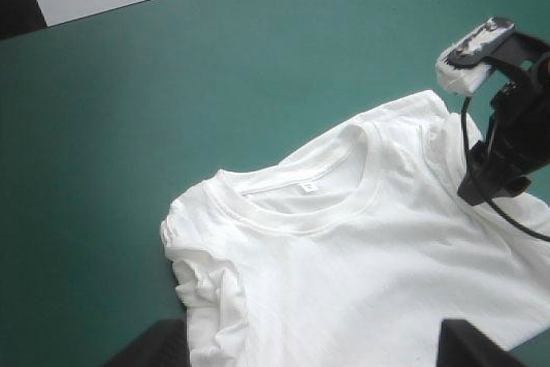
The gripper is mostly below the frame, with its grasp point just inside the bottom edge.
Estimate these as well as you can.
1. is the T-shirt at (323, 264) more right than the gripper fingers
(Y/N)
Y
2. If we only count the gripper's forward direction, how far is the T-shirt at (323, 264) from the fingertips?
Something like 344 mm.
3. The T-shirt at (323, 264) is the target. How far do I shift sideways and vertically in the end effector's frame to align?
Shift 13 mm right and 142 mm down.
